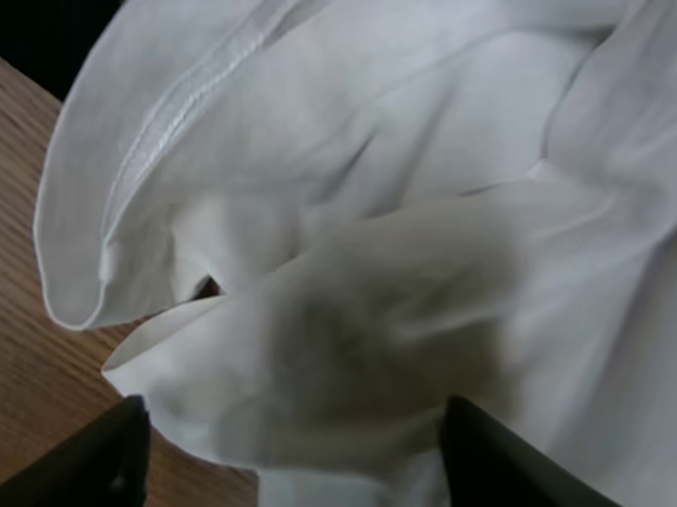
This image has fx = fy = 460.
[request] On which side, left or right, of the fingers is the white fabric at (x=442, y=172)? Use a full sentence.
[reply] To reach the white fabric, the hand has to go right.
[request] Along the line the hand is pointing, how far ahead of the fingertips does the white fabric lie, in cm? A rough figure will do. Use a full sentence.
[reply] In the pointing direction, the distance still to close between the jaws and the white fabric is 5 cm.
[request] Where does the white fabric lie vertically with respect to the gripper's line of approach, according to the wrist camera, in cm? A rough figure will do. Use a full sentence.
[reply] In the gripper frame, the vertical correction needed to align with the white fabric is 4 cm up.
